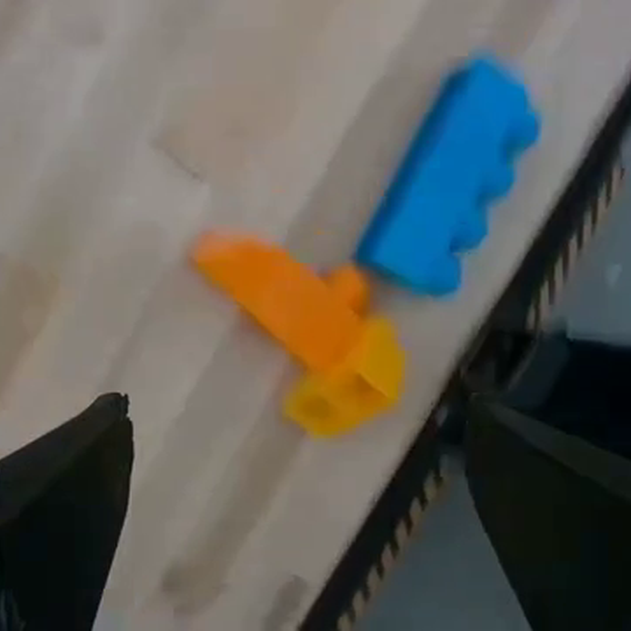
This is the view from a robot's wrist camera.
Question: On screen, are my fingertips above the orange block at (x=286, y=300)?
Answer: No.

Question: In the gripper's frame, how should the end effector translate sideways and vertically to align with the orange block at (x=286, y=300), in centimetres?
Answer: Right: 0.9 cm and down: 3.8 cm.

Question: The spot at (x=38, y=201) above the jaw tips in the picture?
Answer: Yes.

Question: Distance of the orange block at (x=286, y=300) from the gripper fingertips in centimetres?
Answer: 19.7 cm.

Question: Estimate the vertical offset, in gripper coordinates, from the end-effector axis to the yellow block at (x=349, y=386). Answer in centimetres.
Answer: Down: 8.1 cm.

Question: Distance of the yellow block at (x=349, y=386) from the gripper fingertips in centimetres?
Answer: 19.9 cm.

